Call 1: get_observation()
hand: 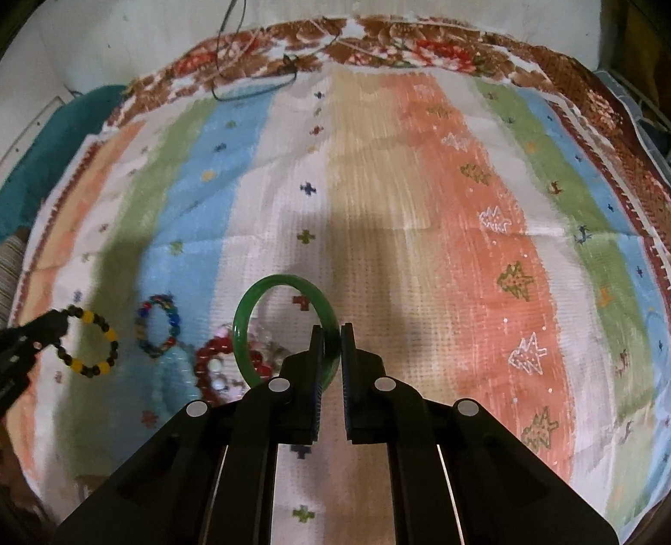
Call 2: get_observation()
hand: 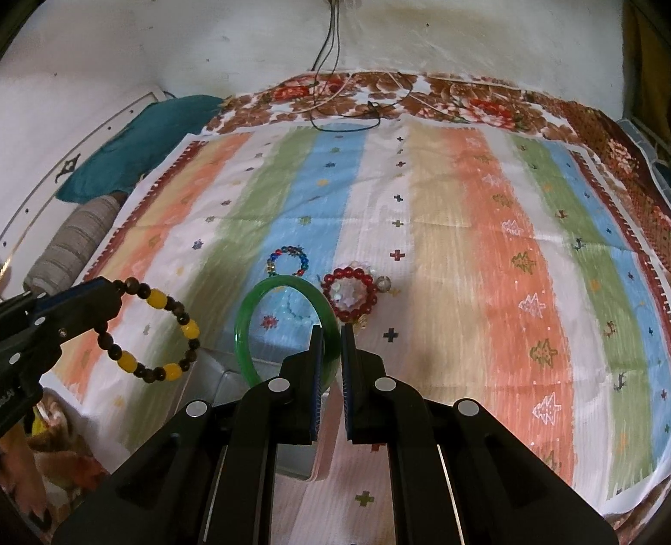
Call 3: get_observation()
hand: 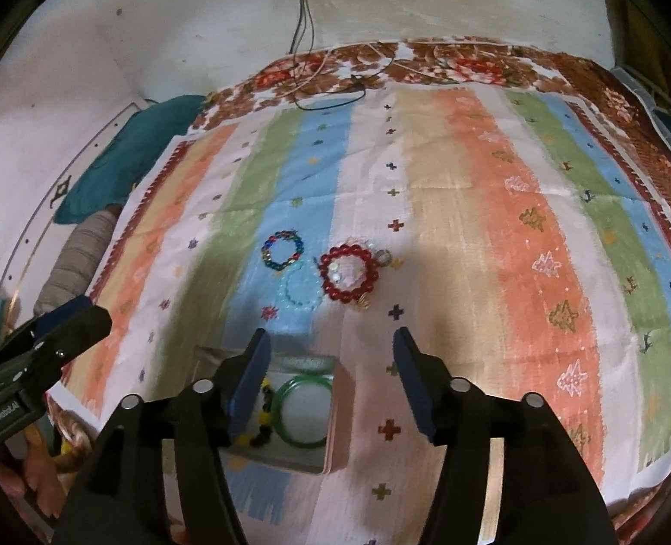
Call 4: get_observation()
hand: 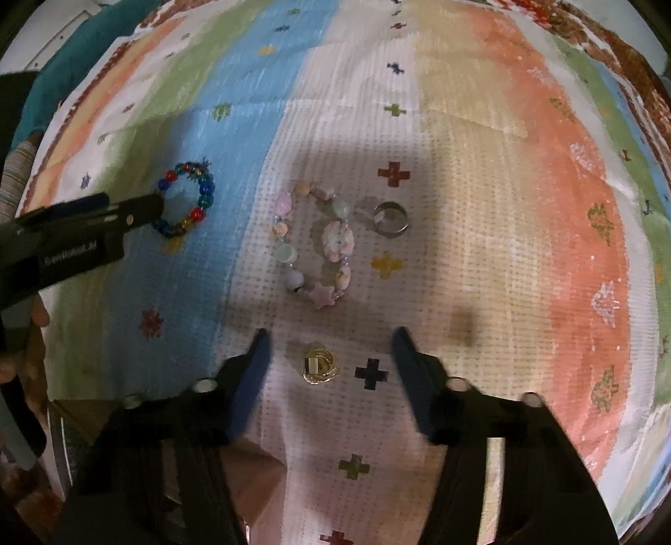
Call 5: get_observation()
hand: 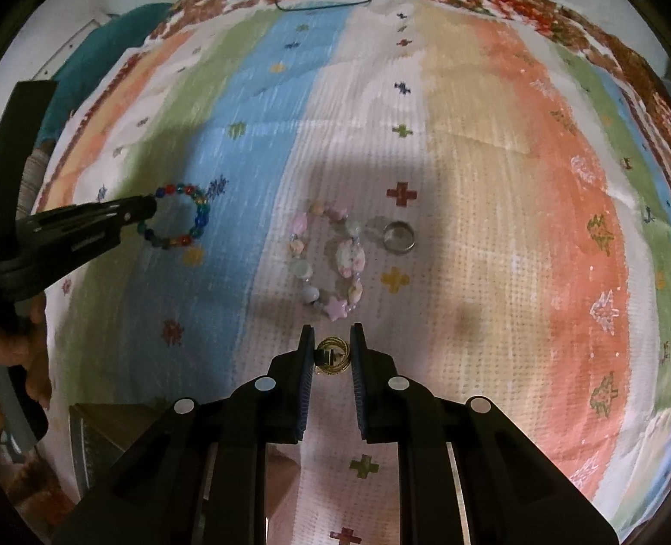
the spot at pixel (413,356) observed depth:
5 inches.
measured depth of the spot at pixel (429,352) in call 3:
9 inches.
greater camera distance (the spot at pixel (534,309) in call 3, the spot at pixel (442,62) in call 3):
The spot at pixel (442,62) in call 3.
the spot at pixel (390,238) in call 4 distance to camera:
6 inches.
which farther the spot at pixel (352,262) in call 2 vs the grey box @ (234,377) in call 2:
The spot at pixel (352,262) in call 2.
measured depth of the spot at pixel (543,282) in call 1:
8 inches.
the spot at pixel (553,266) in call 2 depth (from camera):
12 inches.
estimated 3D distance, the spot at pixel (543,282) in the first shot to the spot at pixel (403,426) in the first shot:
9 inches.
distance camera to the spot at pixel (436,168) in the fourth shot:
6 inches.
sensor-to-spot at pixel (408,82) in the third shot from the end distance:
22 inches.
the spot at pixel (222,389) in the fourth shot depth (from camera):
3 inches.
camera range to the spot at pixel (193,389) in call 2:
10 inches.
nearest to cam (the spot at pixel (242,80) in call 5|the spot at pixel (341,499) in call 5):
The spot at pixel (341,499) in call 5.
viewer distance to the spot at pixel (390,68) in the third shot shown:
23 inches.
